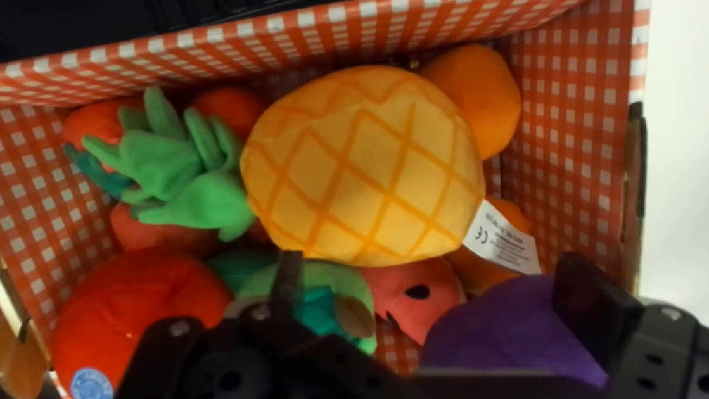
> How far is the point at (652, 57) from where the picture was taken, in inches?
Around 10.2 inches.
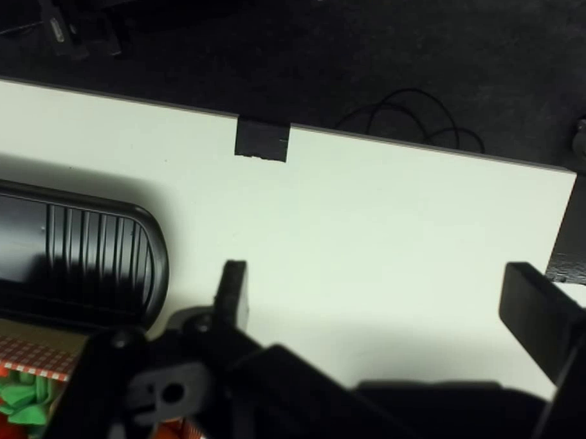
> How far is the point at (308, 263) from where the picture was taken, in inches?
Around 19.2 inches.
